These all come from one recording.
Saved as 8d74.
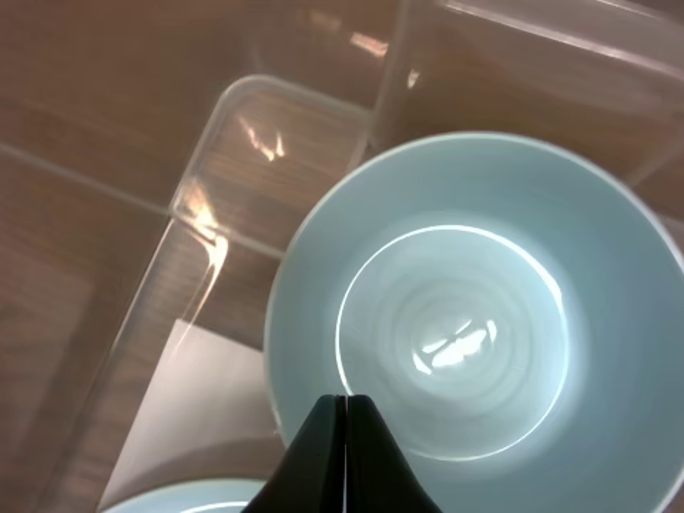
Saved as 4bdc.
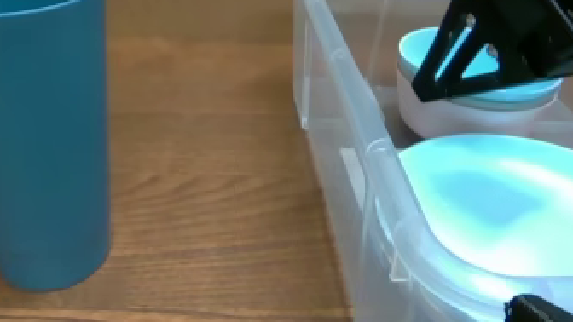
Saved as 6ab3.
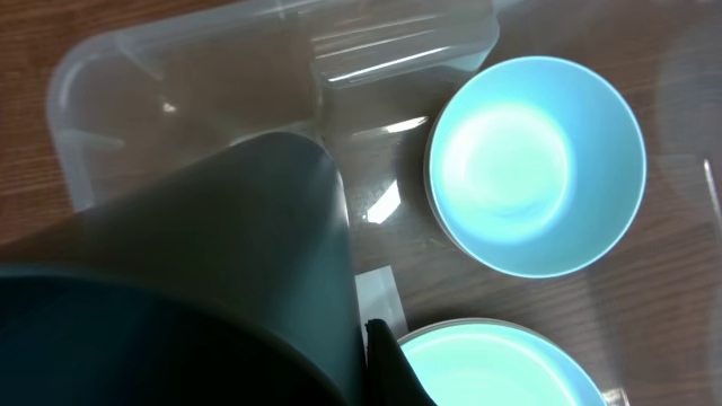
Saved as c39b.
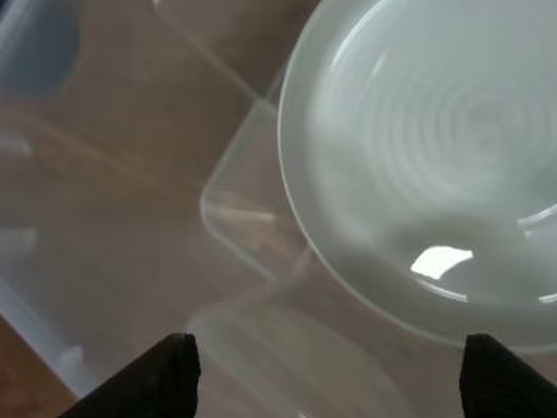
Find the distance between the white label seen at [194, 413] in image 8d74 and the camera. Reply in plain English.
I'd say 196 millimeters.

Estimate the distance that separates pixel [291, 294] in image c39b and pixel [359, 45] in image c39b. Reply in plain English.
I get 134 millimeters.

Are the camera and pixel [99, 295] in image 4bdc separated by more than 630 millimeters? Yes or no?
No.

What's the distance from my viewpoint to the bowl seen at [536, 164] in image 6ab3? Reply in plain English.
It's roughly 244 millimeters from the lens.

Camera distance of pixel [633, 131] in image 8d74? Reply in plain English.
Roughly 209 millimeters from the viewpoint.

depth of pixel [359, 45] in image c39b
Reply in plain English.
Estimated at 244 millimeters.

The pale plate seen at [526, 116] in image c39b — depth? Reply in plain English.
About 212 millimeters from the camera.

